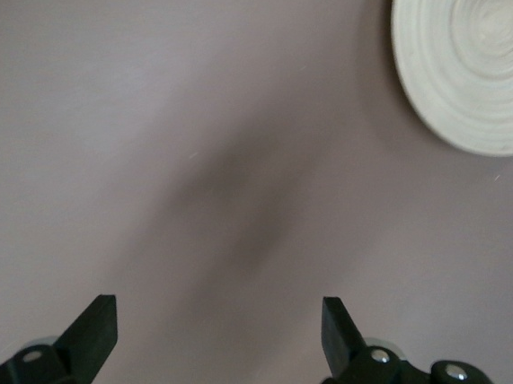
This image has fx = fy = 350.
* **the plate seen at (458, 13) from gripper fingertips:** 38.3 cm
